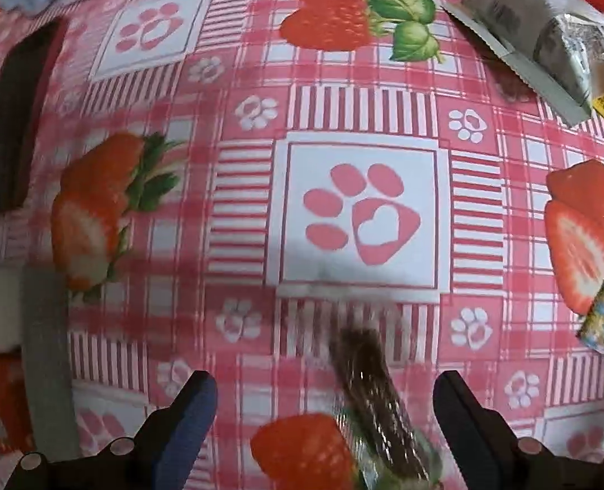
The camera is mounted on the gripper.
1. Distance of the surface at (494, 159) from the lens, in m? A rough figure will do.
~0.14 m.
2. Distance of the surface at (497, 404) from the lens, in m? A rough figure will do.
~0.12 m.
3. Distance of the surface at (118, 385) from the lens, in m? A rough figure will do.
~0.14 m.
